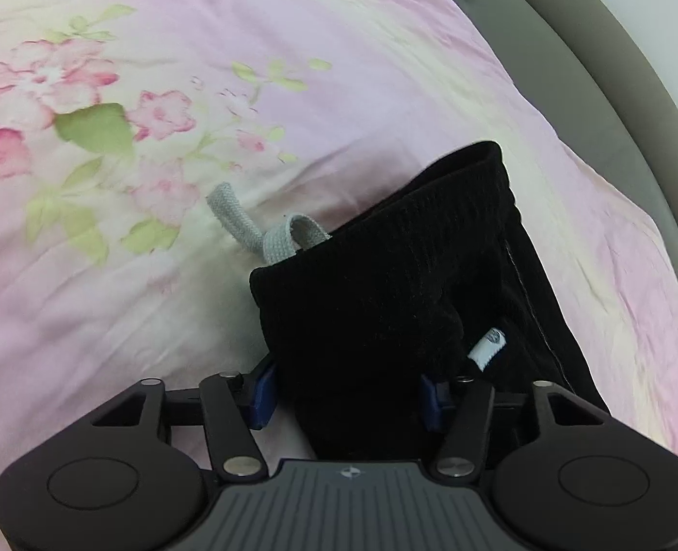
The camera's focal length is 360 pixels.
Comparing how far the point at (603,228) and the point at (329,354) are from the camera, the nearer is the point at (329,354).
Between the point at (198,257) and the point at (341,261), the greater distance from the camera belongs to the point at (198,257).
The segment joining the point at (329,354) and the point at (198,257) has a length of 77 millimeters.
